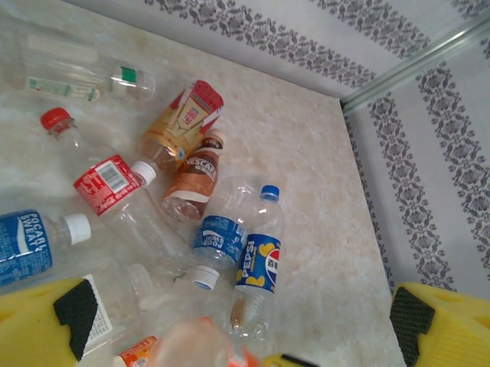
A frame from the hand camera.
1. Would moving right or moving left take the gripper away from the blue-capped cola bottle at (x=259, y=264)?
left
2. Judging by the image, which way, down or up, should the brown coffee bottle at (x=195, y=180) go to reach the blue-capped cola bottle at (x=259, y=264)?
down
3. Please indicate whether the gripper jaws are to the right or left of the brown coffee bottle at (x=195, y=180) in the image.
right
